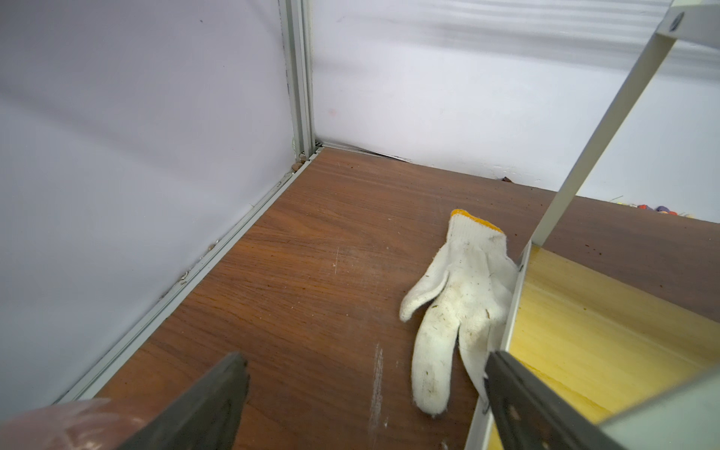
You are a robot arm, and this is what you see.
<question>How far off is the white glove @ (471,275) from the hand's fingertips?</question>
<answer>About 0.17 m.</answer>
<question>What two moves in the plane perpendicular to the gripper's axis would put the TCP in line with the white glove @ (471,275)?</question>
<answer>0.10 m right; 0.06 m down.</answer>
